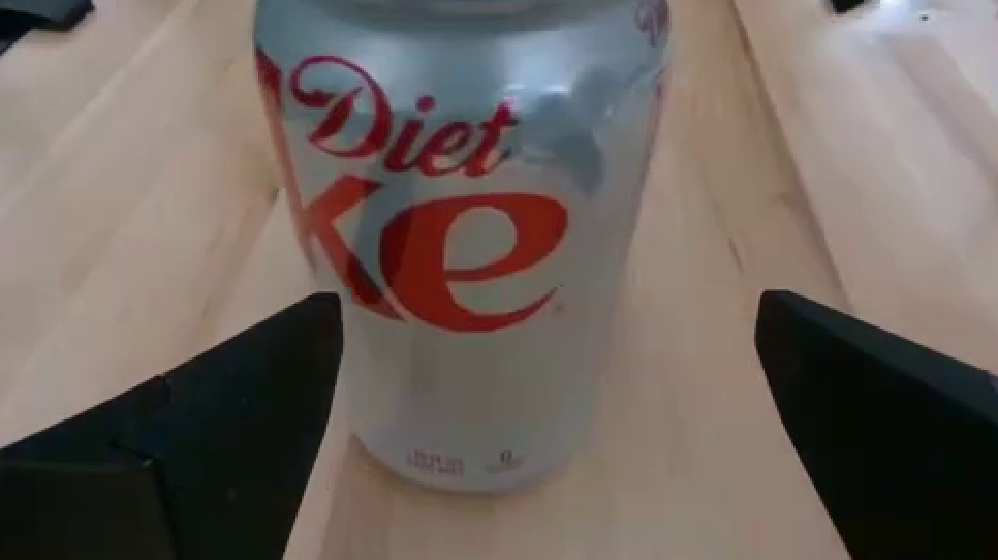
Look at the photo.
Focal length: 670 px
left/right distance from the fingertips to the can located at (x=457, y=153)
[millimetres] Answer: left: 16
